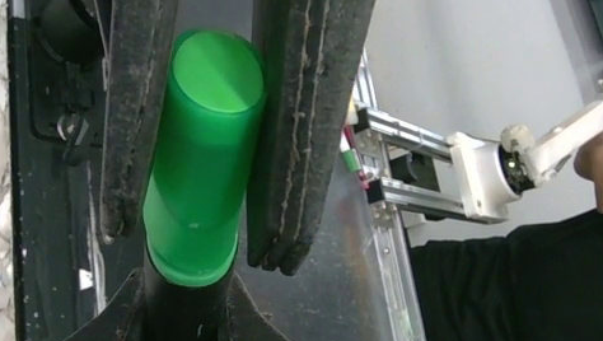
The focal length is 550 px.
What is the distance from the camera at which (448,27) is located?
2.543 meters

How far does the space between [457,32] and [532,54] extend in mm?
330

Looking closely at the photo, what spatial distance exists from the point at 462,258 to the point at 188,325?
3.649ft

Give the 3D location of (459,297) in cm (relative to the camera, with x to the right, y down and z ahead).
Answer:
(29.6, 24.3, 109.5)

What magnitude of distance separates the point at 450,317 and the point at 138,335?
1.066m

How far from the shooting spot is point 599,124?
3.306 feet

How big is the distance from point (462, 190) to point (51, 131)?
75.1 cm

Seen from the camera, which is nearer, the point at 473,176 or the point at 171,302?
the point at 171,302

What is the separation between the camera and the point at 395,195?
0.824 m

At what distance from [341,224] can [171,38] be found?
67.9 cm

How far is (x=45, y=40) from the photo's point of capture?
1.464 ft

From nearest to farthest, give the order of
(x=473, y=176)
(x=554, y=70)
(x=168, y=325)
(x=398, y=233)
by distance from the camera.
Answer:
(x=168, y=325) → (x=398, y=233) → (x=473, y=176) → (x=554, y=70)

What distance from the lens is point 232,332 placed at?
0.095m

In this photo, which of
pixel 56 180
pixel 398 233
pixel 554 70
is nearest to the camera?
pixel 56 180

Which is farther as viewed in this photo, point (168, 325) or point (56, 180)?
point (56, 180)

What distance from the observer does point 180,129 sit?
0.254ft

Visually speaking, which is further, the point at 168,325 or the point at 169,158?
the point at 168,325

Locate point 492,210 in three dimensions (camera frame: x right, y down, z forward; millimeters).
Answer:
(329, 73, 1027)

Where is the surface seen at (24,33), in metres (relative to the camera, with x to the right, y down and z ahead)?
(-0.237, -0.118, 0.450)

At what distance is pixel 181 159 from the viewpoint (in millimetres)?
80

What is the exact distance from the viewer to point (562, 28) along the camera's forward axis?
2.268 meters

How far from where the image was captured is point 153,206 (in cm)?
8.9

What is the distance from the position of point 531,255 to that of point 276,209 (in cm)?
109.4
